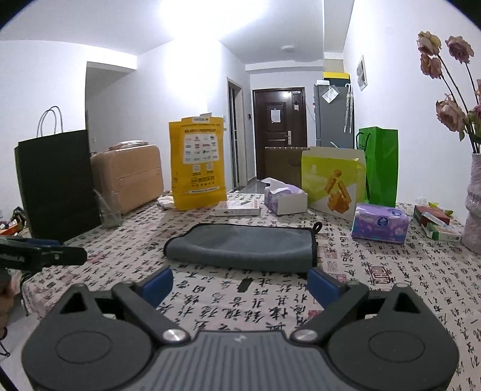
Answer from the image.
**Is the purple tissue pack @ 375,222 closer to the image's right edge than to its left edge?**
yes

**Which way does the brown box @ 131,173 travel if it's shoved inward, toward the photo's middle, left or right?**
right

**Say the purple tissue pack is blown leftward. Does it drift toward the edge or the middle of the image?**
the middle

**Holding which one near the lens would let the robot see less of the scene, the yellow bag @ 196,137 or the purple tissue pack?**
the yellow bag

**Is the statement that the yellow bag @ 196,137 outsizes the purple tissue pack in real life untrue?**
no

**If the brown box @ 131,173 were nudged away from the picture's centre line, which way would it travel, right or left?**
left

